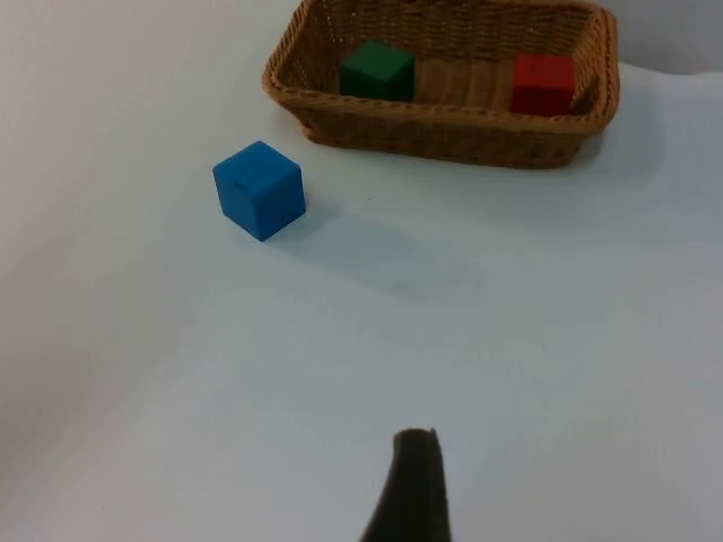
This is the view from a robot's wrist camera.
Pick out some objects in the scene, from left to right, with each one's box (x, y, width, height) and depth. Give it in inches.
blue cube: [214, 141, 92, 100], 20.4 in
brown wicker basket: [262, 0, 357, 168], 27.0 in
green cube: [339, 41, 76, 61], 23.4 in
red cube: [511, 54, 64, 62], 22.4 in

